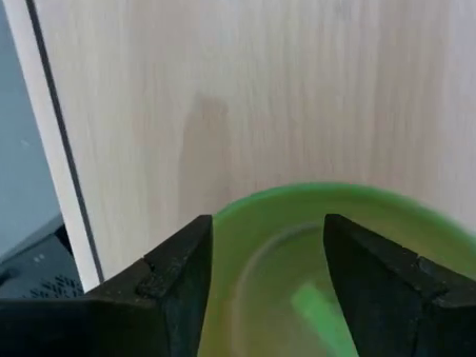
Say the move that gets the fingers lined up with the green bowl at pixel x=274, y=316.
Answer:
Needs 0.3 in to the right and 2.6 in down to point at the green bowl.
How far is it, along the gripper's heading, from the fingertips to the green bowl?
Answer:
That'd be 1.3 in.
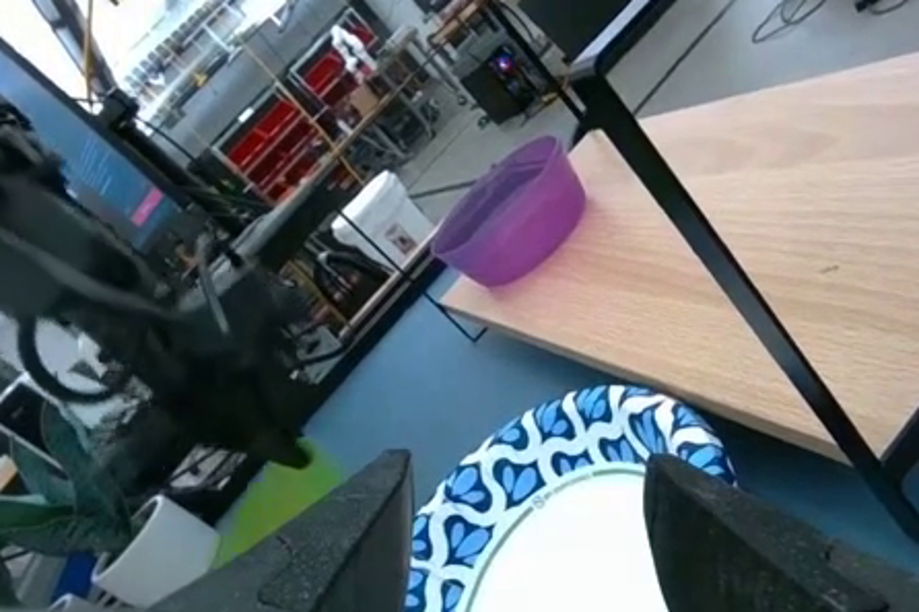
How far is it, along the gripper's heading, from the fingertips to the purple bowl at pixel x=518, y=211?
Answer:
That'd be 14.2 in.
